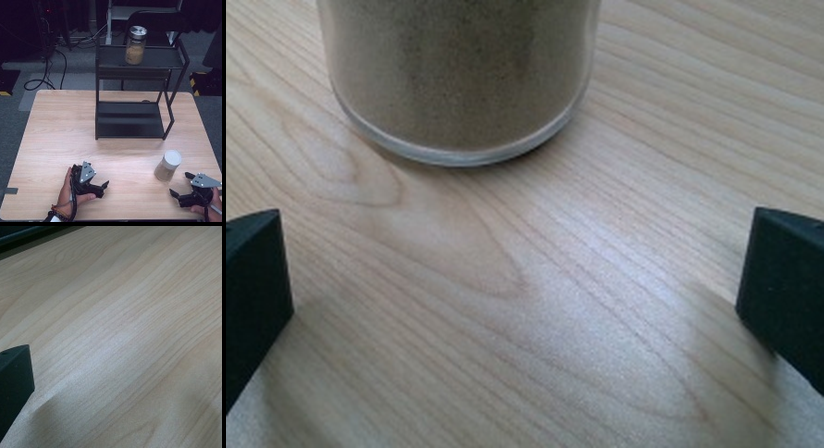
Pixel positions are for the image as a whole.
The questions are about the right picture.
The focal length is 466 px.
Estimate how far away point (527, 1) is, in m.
0.07
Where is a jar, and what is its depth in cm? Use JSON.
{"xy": [459, 46], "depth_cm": 7.5}
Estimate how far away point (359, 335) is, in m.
0.08
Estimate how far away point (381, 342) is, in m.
0.08
